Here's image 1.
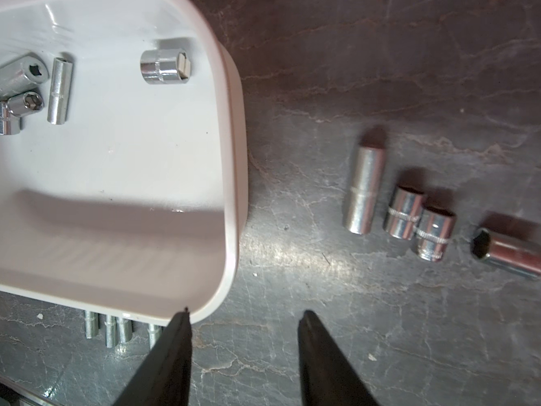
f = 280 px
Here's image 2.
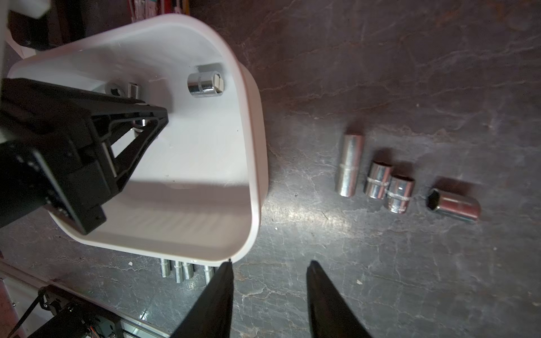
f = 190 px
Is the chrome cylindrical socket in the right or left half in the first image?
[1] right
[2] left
1
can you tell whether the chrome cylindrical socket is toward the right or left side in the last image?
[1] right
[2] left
1
